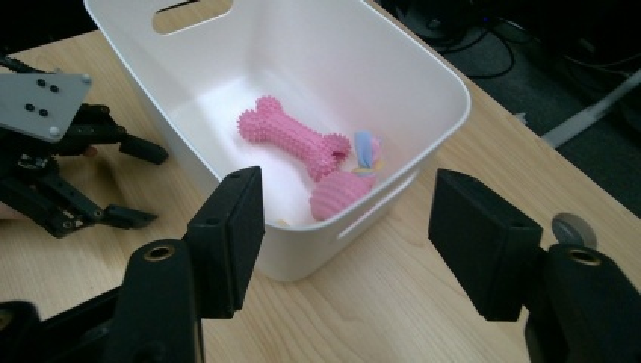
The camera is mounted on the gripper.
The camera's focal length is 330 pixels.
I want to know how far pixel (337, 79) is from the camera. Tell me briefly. 33.6 cm from the camera.
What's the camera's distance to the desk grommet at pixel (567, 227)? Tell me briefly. About 36.8 cm.
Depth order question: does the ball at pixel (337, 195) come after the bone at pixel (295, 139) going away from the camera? No.
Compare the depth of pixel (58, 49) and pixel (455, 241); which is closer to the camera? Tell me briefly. It's pixel (455, 241).
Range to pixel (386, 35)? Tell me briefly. Maybe 26.8 cm.
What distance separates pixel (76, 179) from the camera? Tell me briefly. That's 31.9 cm.
